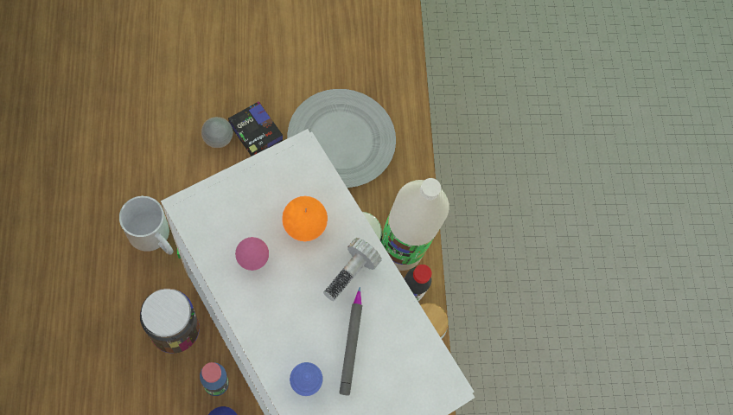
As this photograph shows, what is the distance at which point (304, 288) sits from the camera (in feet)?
3.629

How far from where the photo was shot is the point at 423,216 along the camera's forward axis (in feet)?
4.172

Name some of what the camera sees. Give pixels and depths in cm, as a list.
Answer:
- jar (169, 320): 129.2 cm
- ball (251, 253): 106.9 cm
- marker (351, 345): 107.2 cm
- bottle (414, 221): 128.2 cm

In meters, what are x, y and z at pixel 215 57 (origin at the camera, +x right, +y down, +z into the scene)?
(-0.302, -0.300, 1.620)

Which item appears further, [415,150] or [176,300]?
[415,150]

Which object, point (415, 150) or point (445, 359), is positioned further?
point (415, 150)

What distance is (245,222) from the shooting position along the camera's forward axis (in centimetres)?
112.9

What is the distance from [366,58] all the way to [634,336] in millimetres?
1086

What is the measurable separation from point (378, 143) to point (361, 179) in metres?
0.086

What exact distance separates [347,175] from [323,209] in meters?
0.458

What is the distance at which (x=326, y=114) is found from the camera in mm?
1599

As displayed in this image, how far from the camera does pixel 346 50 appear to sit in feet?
5.444

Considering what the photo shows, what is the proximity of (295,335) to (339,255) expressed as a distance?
12.8cm

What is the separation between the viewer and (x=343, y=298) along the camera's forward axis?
3.633ft

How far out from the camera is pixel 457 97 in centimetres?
234.8

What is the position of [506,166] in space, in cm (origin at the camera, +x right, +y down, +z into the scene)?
(39.5, -11.6, 228.7)

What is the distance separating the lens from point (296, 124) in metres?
1.574

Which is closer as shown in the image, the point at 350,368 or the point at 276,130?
the point at 350,368
